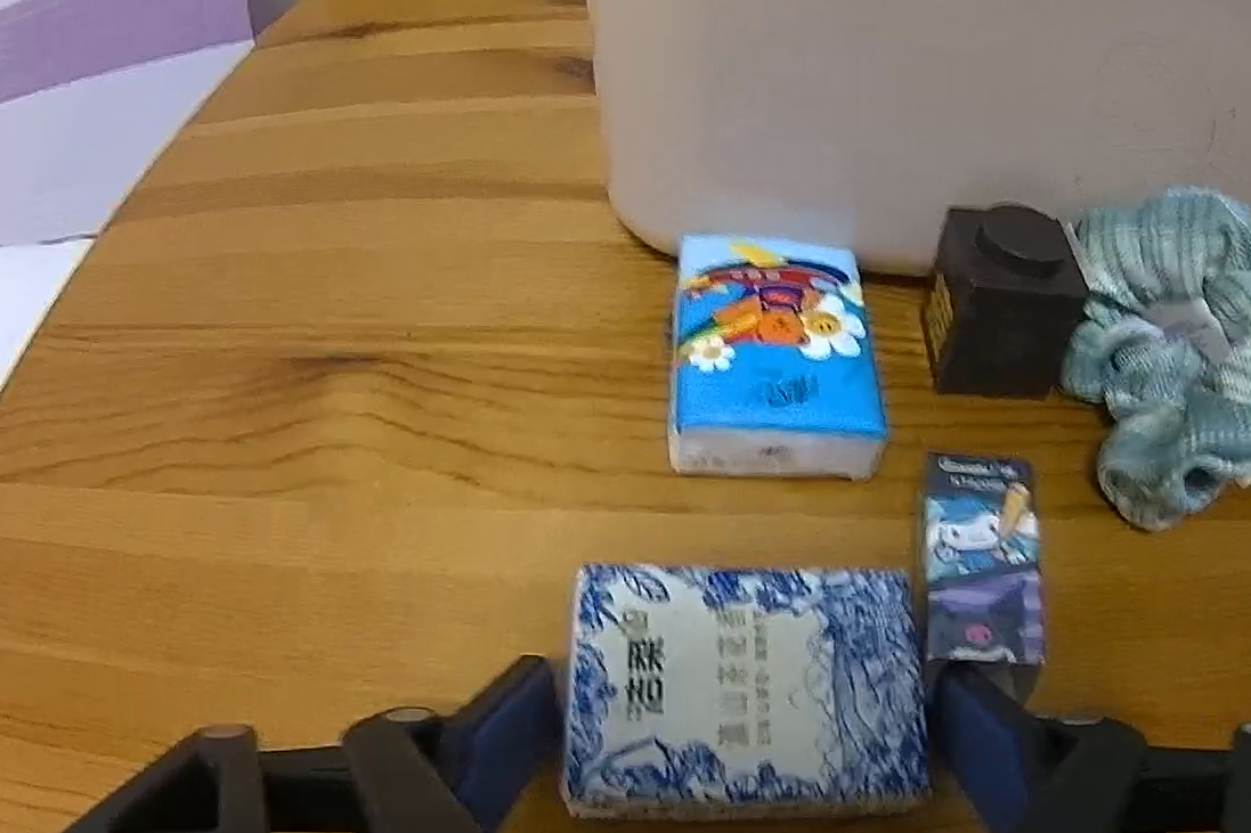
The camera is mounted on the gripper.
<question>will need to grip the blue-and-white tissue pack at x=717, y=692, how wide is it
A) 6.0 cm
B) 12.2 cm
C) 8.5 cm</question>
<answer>A</answer>
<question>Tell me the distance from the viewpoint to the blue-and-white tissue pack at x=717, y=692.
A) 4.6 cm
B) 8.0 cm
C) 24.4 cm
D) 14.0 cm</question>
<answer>D</answer>
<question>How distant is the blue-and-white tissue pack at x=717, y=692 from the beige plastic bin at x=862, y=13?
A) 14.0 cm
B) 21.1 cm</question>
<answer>A</answer>
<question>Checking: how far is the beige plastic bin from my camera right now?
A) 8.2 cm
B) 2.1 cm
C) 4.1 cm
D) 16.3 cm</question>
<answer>D</answer>
